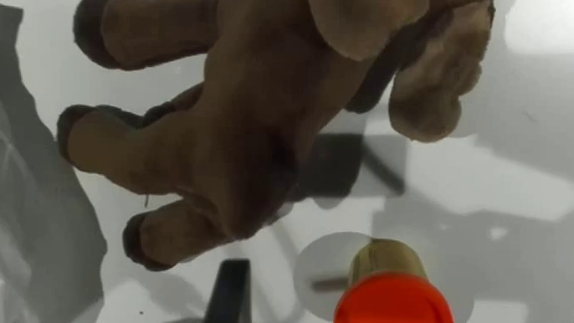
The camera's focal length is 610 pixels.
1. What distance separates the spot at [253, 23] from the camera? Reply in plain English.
The camera sees the spot at [253, 23] at a depth of 8.9 inches.
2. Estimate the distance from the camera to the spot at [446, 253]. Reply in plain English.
The spot at [446, 253] sits 12.0 inches from the camera.
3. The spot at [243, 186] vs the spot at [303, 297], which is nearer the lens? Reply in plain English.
Looking at the spot at [243, 186] and the spot at [303, 297], what sits nearer the lens is the spot at [243, 186].
